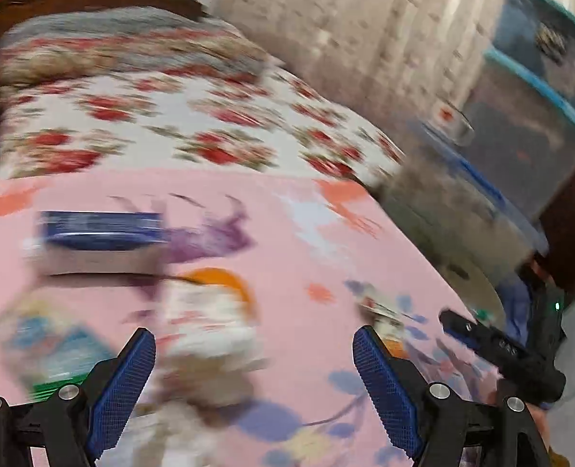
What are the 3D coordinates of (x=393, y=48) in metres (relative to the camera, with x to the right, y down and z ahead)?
(0.537, -0.901, 1.169)

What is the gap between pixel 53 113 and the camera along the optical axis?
22.79 inches

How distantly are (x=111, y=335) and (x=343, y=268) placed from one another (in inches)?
11.58

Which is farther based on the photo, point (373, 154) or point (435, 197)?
point (373, 154)

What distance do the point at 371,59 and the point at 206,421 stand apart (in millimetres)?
1577

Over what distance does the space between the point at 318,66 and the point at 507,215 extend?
53.71 inches

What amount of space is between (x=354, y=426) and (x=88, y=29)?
6.374ft

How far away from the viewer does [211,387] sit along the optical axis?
0.16 meters

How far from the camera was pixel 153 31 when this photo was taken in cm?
133.5

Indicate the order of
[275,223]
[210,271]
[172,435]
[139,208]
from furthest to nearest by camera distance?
1. [275,223]
2. [139,208]
3. [210,271]
4. [172,435]

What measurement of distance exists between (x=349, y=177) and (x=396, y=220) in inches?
7.06

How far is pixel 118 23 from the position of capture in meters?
1.22

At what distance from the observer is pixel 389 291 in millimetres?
392

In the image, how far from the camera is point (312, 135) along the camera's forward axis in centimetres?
100.1

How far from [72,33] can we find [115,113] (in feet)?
3.37

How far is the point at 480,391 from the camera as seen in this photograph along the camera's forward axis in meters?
0.31

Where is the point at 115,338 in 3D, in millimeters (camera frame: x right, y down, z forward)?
(-138, 84, 199)

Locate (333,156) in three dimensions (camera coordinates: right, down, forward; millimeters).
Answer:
(147, -243, 906)

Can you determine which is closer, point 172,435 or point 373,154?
point 172,435

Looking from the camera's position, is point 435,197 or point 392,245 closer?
point 392,245

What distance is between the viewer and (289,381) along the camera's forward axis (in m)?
0.23

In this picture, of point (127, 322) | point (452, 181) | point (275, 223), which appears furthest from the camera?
point (452, 181)

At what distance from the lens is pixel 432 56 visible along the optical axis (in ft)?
3.46
